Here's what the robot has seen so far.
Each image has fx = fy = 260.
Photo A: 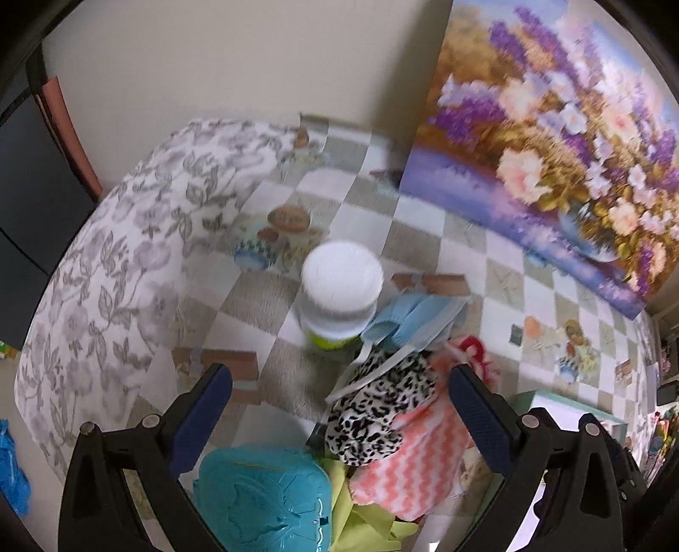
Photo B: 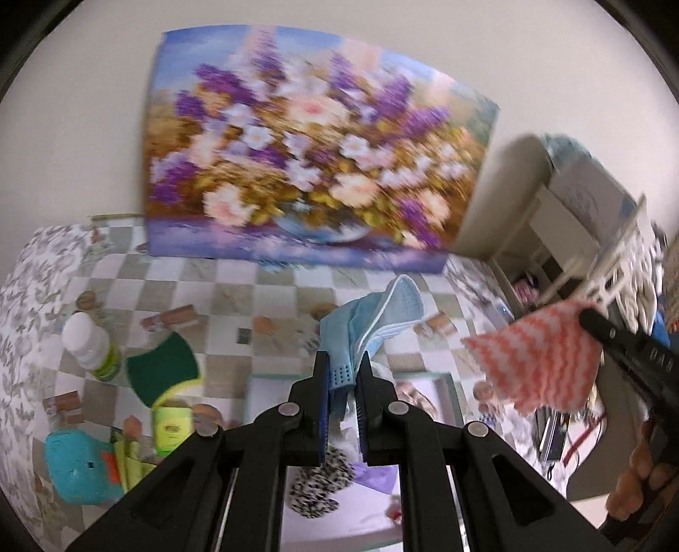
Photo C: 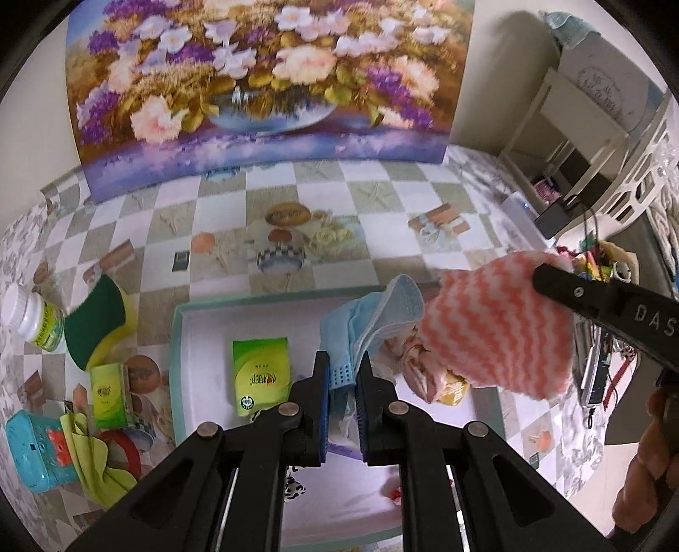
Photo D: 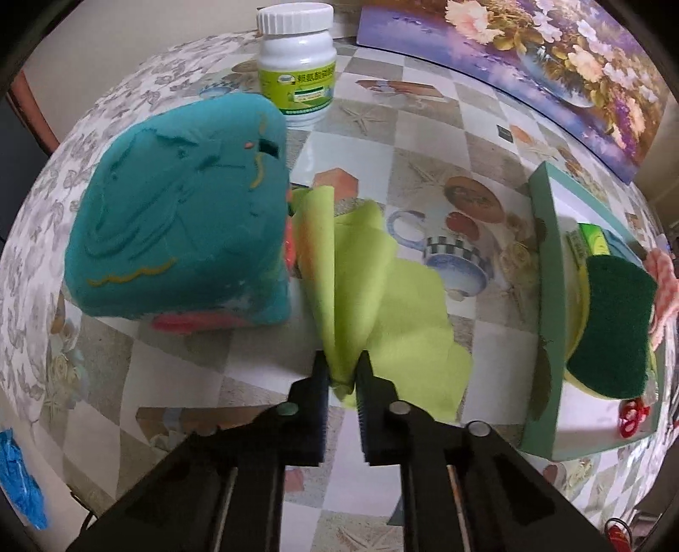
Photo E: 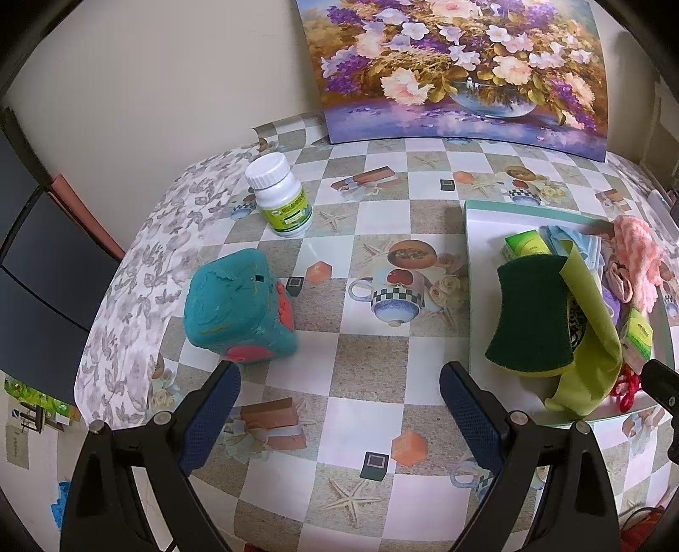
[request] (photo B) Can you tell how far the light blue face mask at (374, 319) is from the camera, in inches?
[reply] roughly 4.9 inches
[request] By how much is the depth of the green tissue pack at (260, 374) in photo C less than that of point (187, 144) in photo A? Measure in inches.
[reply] 7.1 inches
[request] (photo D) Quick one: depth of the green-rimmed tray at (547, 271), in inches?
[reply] roughly 5.6 inches
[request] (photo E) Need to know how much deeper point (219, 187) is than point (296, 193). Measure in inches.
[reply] roughly 7.5 inches
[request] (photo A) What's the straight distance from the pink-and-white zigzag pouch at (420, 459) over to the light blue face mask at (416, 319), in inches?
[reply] roughly 4.6 inches
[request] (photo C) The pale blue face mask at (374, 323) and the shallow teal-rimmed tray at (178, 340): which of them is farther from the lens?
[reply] the shallow teal-rimmed tray
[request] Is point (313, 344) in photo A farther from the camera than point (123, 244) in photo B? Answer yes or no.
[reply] no
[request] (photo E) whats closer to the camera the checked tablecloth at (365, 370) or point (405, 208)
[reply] the checked tablecloth at (365, 370)
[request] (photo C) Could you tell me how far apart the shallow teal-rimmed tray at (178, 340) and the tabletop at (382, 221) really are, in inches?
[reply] roughly 10.3 inches
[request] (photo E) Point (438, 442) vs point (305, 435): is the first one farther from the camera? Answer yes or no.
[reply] no
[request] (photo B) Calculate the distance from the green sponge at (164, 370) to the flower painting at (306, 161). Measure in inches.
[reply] roughly 13.9 inches
